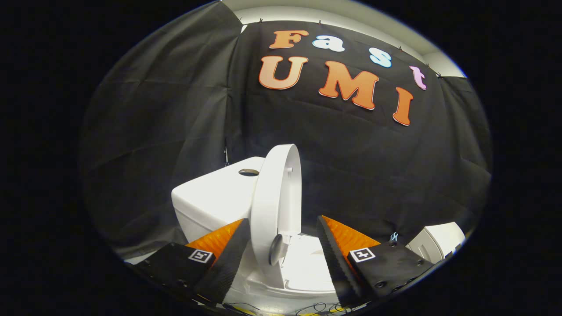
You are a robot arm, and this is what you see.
From this vantage point, how far off is the point at x=238, y=68? -> approx. 841 millimetres
From this vantage point, how far off is the point at x=361, y=224? -> approx. 1045 millimetres
From this vantage point, how far off is the point at x=173, y=179? -> approx. 637 millimetres
From this vantage point, how far off is the point at x=169, y=179? -> approx. 609 millimetres
From this vantage point, how far off is the point at x=265, y=66? -> approx. 854 millimetres
